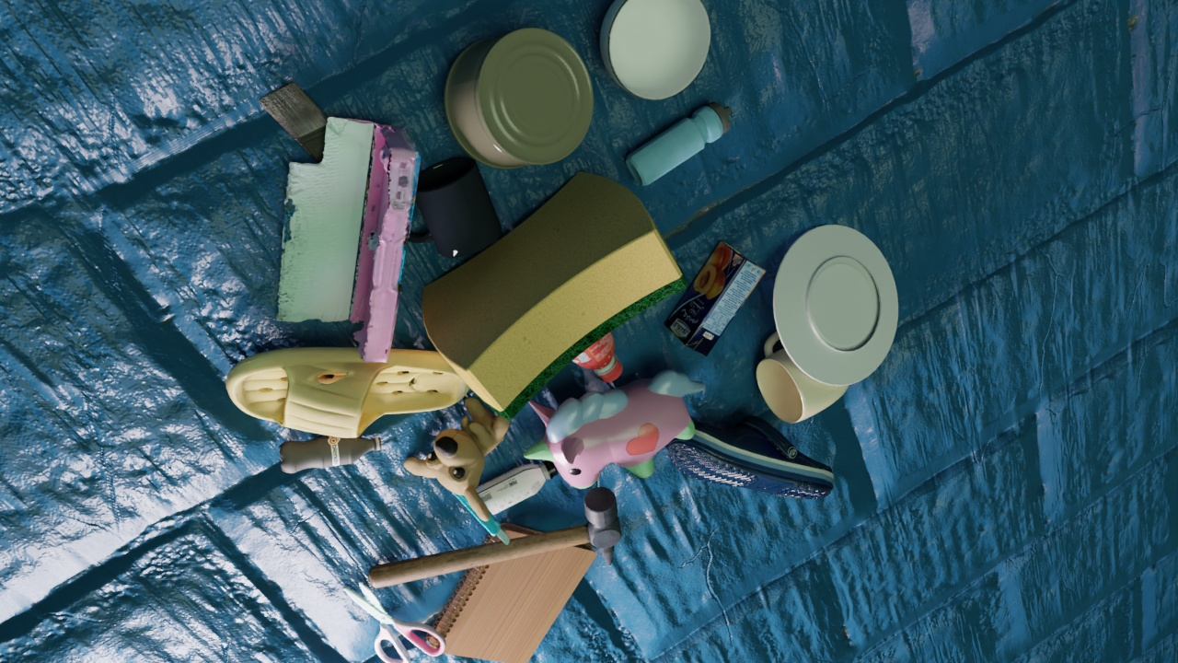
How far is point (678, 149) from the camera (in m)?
0.919
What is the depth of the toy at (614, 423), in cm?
104.6
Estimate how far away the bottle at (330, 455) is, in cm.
95.3
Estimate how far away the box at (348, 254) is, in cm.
81.9
